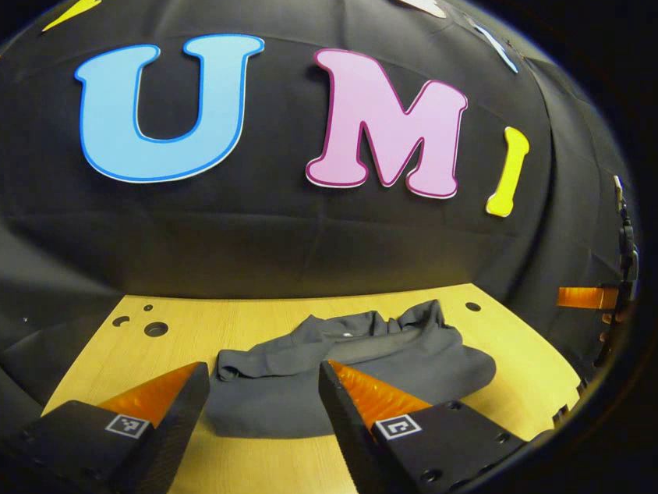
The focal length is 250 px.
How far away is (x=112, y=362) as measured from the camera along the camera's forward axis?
278 millimetres

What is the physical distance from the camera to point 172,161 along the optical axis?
312 millimetres

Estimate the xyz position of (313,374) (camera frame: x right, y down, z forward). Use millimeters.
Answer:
(-15, 241, 371)

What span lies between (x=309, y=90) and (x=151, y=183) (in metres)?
0.317

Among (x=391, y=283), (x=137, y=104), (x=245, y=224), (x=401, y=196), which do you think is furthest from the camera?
(x=391, y=283)

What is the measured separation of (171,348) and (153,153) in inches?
16.10

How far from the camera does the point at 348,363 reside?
15.94 inches

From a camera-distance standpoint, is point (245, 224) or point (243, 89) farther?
point (245, 224)

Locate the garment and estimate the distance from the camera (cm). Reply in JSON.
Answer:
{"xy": [412, 361], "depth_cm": 43.3}

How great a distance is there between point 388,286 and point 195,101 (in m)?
0.631

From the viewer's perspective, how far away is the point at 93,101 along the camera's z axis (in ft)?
0.631

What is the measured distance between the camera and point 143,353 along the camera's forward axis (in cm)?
33.6

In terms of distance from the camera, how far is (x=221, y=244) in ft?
1.464

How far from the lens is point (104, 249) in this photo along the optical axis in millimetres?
361

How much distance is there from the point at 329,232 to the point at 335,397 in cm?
40.5

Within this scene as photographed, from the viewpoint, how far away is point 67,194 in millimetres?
256

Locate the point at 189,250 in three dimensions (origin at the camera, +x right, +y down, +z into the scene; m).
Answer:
(-0.271, 0.006, 0.434)

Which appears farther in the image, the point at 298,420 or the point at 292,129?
the point at 292,129
